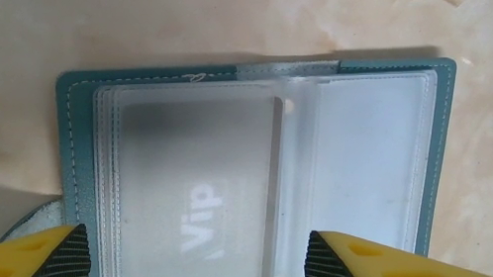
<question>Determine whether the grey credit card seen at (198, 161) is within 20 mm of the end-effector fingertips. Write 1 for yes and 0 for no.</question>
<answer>0</answer>
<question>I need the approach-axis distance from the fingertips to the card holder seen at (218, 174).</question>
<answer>~0.038 m</answer>
